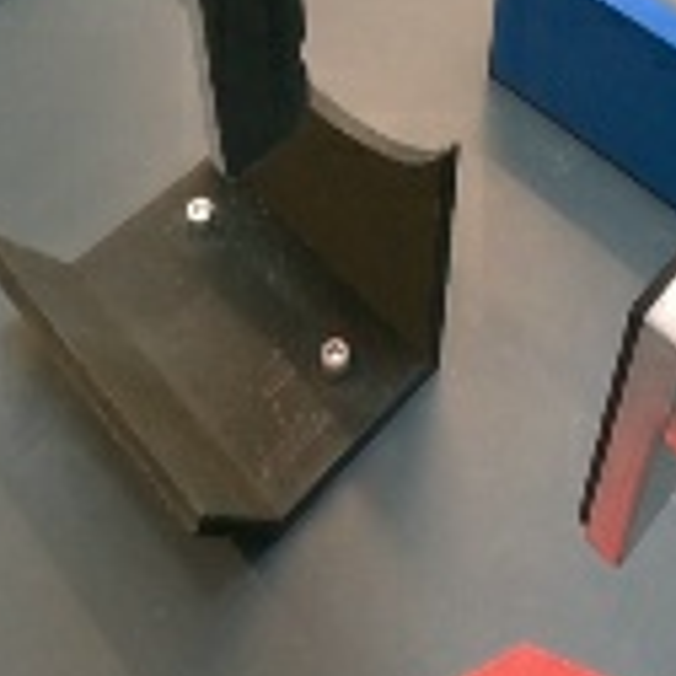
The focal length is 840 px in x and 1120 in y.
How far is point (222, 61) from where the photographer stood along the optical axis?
0.487 feet

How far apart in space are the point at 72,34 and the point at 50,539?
20.7 centimetres

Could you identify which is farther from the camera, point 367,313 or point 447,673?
point 367,313

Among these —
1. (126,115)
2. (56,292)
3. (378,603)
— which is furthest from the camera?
(126,115)

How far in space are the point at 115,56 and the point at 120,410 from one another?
18.9cm

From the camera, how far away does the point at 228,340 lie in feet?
0.99

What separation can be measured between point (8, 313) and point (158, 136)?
89 mm

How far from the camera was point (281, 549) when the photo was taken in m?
0.27

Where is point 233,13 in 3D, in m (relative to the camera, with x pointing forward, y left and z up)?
(0.146, 0.017, 0.040)

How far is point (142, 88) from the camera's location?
38.5 centimetres

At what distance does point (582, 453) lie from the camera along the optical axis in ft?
0.93

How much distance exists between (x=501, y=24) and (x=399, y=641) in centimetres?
21.5

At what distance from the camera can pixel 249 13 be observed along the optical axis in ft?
0.48

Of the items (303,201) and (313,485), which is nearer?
(313,485)

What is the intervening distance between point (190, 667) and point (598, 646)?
0.406 ft

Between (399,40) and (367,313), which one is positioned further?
(399,40)

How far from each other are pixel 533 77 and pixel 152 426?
209 millimetres

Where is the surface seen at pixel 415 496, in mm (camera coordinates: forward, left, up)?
(275, -26, -40)

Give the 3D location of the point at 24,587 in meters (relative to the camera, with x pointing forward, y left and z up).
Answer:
(0.262, 0.098, -0.059)

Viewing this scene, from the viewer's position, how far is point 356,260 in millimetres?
302

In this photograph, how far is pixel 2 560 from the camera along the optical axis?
26.7 cm

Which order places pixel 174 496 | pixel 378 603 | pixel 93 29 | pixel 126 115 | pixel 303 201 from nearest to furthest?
1. pixel 174 496
2. pixel 378 603
3. pixel 303 201
4. pixel 126 115
5. pixel 93 29

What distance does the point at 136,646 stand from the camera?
9.88 inches
